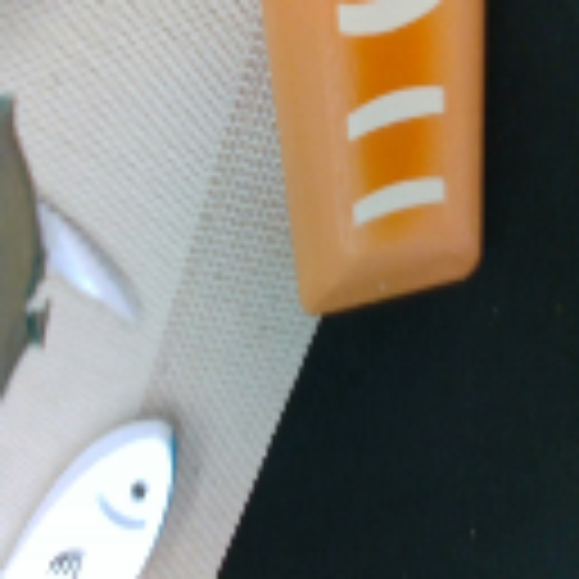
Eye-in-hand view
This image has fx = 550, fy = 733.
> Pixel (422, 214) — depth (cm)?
Approximately 12 cm.
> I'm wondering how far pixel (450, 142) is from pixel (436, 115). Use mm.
Straight line: 5 mm.
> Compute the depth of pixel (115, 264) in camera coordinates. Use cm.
16 cm or so.
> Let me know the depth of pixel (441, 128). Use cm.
I'd say 11 cm.
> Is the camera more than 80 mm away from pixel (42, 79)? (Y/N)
Y
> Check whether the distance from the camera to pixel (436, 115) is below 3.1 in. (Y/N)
N
